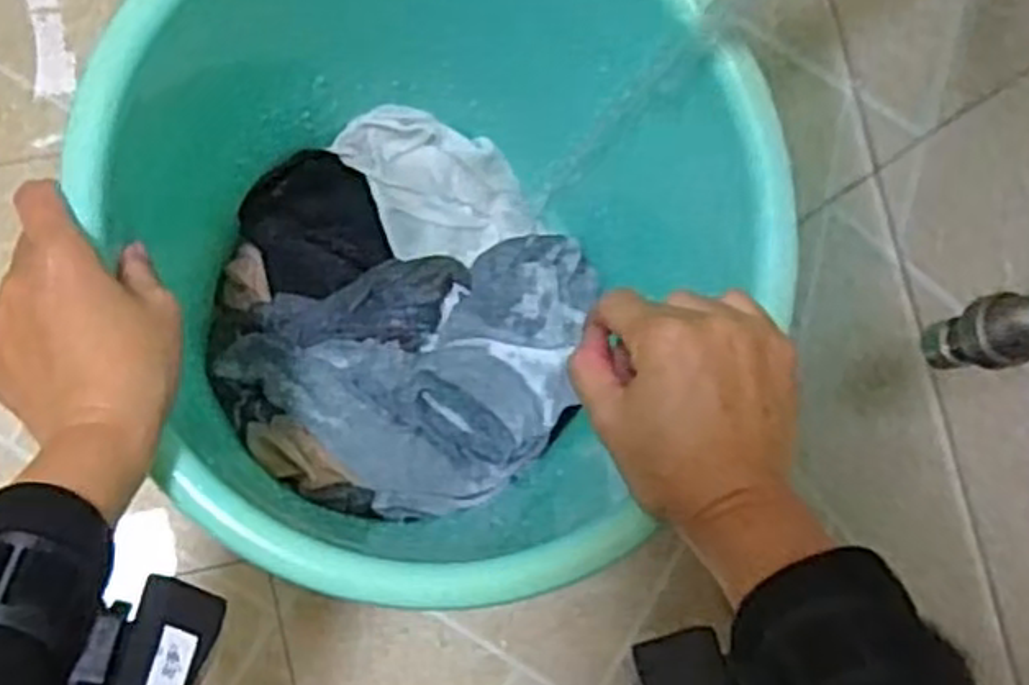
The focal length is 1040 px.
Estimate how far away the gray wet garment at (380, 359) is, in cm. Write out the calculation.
Edge pixels: (220, 398), (597, 287)
Actual size ≈ 24.1 cm
Size in the image = √((597 − 220)² + (398 − 287)²) = 393 px
Distance = focal length × actual size / size in the image = 1040 × 24.1 / 393 = 63.8 cm
